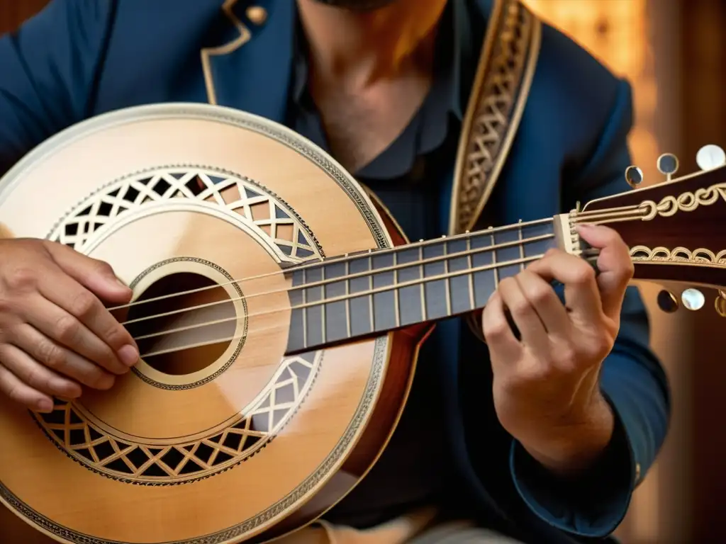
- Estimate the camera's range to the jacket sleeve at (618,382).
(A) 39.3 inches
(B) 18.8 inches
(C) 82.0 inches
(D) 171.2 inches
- A
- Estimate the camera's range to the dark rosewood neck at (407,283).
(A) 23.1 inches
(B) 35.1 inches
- B
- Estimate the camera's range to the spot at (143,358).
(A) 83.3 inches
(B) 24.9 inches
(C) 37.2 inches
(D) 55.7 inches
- C
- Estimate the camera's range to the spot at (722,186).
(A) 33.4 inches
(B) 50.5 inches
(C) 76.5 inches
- A
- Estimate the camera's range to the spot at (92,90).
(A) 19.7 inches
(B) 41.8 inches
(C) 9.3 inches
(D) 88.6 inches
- B
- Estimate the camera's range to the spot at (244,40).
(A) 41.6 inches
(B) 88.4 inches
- A
